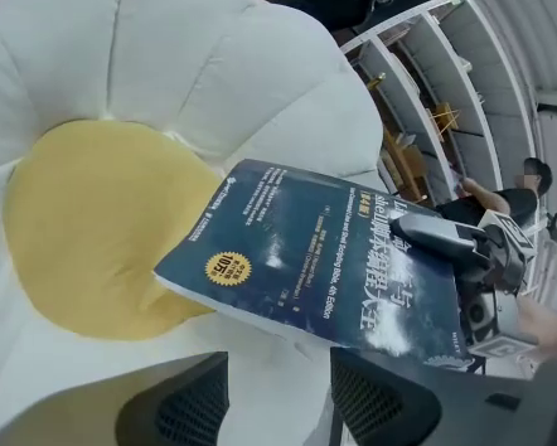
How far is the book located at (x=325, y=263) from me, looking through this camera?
14.4 cm
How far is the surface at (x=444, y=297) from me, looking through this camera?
12.0 cm
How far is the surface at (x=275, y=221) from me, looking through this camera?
17.4 cm
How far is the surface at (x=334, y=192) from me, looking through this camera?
19.7 cm
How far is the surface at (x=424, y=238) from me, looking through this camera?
14.5 cm
